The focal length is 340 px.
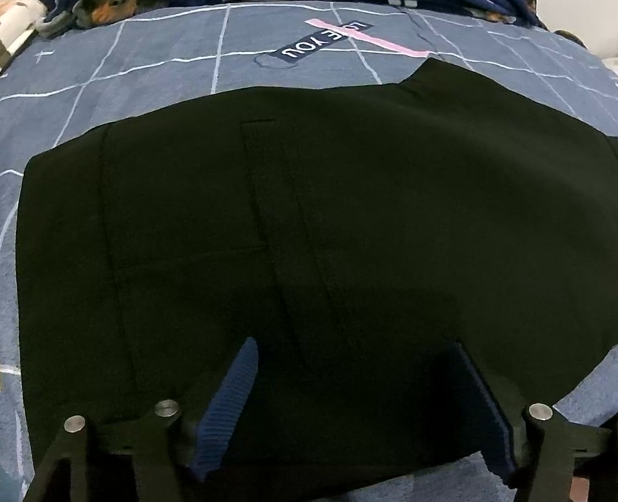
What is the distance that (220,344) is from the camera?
110 mm

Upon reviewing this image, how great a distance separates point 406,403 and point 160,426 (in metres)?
0.081

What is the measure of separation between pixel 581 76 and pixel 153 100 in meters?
0.596

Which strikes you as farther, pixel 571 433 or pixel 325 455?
pixel 325 455

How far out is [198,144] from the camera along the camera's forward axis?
0.452 ft

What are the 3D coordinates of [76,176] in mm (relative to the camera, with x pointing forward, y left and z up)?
(119, 101, 31)

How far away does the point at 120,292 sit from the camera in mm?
109

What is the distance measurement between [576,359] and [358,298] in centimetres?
11.2

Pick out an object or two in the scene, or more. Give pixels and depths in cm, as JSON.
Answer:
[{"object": "black fabric pants", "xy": [351, 221], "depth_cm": 13.7}]

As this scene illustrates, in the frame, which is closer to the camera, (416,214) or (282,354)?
(282,354)

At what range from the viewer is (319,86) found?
0.230 metres

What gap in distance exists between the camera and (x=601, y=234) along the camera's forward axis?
0.154m

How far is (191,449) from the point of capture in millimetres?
62

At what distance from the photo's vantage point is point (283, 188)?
13.8 cm

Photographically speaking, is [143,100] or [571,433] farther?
[143,100]

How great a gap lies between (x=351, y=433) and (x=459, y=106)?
21.1 cm

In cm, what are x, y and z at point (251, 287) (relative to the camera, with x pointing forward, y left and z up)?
(12.0, 2.1, -1.3)

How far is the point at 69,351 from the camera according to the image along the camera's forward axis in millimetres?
96
